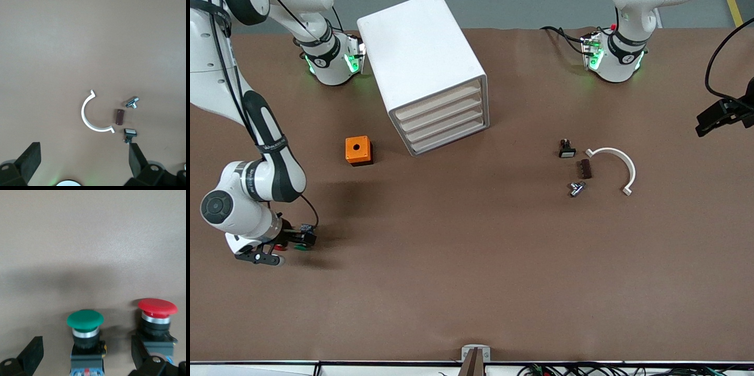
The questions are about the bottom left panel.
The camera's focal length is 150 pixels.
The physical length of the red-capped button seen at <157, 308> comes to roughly 38 mm.
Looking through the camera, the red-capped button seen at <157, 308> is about 148 mm away.
